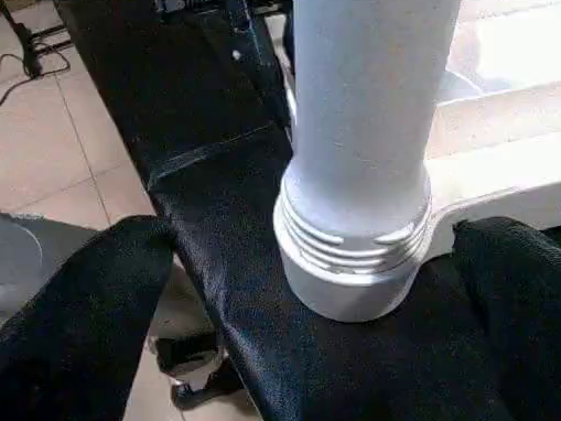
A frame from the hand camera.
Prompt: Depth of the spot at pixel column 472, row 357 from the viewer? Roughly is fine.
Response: 15 cm.

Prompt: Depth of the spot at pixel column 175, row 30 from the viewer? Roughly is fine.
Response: 30 cm.

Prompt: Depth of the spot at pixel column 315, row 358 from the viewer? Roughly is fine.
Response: 15 cm.

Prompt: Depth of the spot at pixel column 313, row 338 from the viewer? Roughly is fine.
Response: 16 cm.

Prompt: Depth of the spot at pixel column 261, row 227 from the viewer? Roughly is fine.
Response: 19 cm.

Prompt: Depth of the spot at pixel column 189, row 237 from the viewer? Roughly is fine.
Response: 19 cm.

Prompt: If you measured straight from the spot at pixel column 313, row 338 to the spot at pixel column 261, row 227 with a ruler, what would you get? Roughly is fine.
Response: 5 cm.

